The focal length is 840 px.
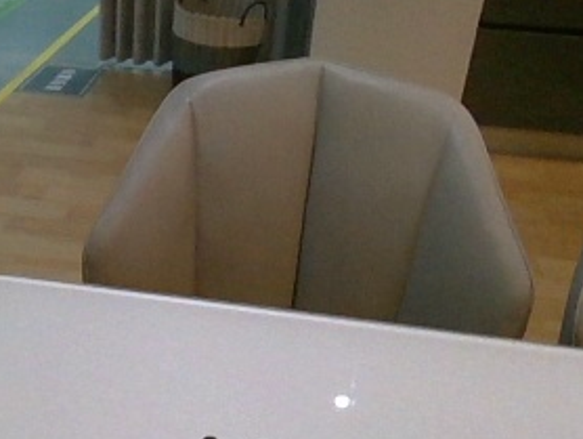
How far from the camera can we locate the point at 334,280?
0.97 m

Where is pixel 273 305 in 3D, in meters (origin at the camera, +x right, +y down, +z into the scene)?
(-0.022, 0.101, 0.985)

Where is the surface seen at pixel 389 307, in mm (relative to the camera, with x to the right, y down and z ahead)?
(107, 100, 964)

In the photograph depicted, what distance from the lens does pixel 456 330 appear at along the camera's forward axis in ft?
3.00

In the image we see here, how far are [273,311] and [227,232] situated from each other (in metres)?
0.15

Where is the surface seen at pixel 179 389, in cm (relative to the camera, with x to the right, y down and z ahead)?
(-9.5, 14.4, 69.9)

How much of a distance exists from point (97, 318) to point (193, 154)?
229mm

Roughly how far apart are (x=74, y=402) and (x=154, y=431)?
0.247ft

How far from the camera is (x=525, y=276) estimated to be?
2.922ft

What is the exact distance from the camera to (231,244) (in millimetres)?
954

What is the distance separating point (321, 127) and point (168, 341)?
1.044 ft

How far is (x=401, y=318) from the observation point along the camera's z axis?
3.149 feet

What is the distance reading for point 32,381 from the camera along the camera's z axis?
0.69 meters

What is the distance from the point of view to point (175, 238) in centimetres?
92.3

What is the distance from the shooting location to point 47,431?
0.63 metres

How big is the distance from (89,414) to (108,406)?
0.060 ft

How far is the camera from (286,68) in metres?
0.96
